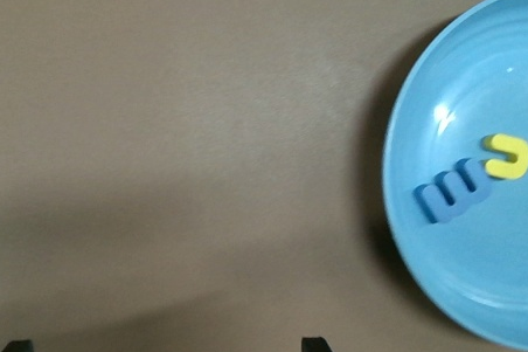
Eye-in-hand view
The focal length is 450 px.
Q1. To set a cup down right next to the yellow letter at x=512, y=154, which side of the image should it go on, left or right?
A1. right

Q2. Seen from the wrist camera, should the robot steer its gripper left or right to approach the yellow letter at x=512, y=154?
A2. right

